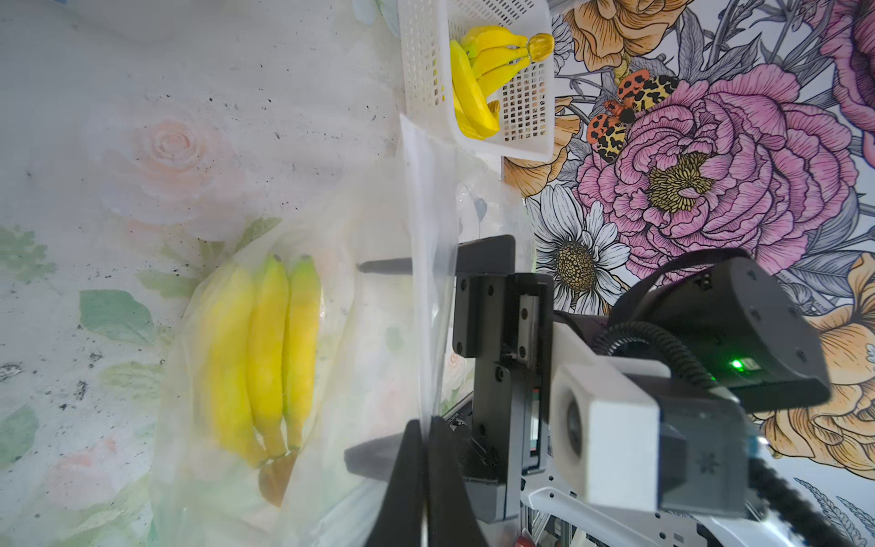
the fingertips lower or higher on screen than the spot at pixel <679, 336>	lower
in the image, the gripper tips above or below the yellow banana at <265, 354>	below
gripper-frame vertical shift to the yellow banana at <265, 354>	down 7.4 cm
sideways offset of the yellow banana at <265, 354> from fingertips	left 12.3 cm
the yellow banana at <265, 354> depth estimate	23.2 cm
